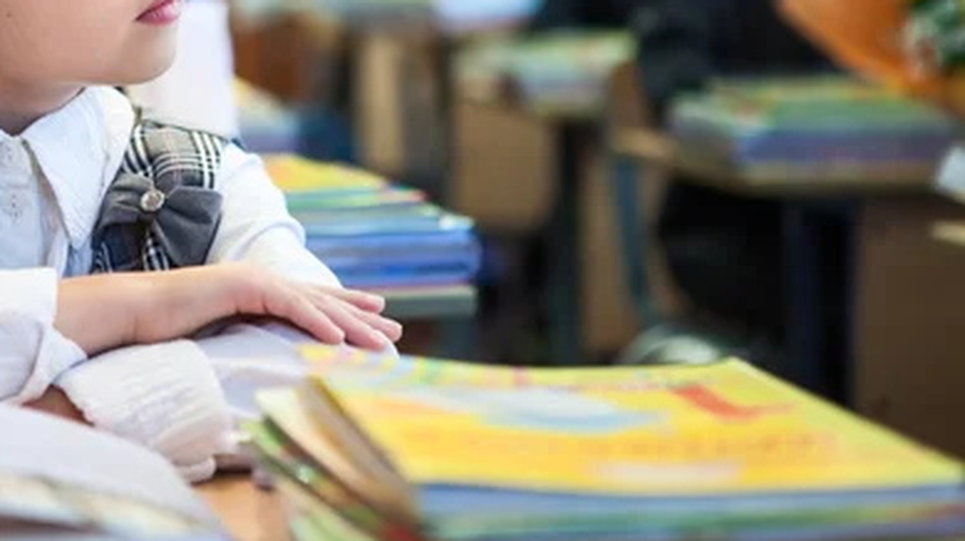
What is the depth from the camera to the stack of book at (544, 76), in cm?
442.2
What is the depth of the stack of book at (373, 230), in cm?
178.5
